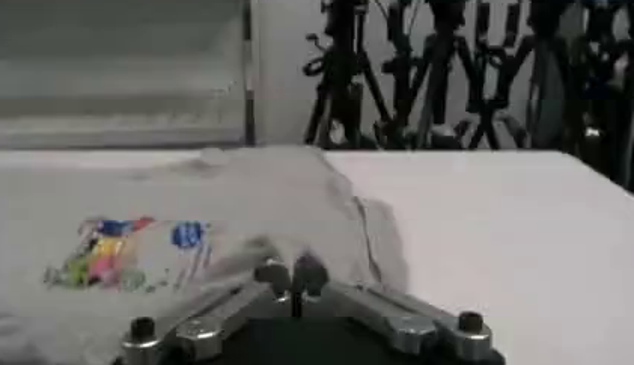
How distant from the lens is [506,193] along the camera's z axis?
633 mm

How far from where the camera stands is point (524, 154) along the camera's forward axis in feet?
2.517

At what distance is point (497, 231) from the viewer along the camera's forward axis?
0.539 metres

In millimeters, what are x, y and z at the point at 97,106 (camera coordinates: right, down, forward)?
(-606, -209, 1324)

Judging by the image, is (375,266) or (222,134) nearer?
(375,266)

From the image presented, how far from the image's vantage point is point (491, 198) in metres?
0.618

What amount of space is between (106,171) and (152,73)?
0.838m

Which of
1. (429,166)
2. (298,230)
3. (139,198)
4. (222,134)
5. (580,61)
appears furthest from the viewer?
(580,61)

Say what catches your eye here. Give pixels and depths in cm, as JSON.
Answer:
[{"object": "T-shirt", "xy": [64, 252], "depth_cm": 47.4}]

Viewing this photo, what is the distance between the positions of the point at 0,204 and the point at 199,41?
96.1 cm

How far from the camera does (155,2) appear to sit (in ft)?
4.496

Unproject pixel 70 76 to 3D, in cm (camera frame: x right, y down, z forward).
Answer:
(-73.1, -31.3, 141.2)

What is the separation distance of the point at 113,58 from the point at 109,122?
321 millimetres

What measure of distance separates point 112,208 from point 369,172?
13.34 inches

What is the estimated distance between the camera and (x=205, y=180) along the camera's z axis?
0.651 meters

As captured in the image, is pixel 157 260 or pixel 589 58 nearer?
pixel 157 260

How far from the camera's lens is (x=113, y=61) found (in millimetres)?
1413

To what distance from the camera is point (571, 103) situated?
133.5 centimetres
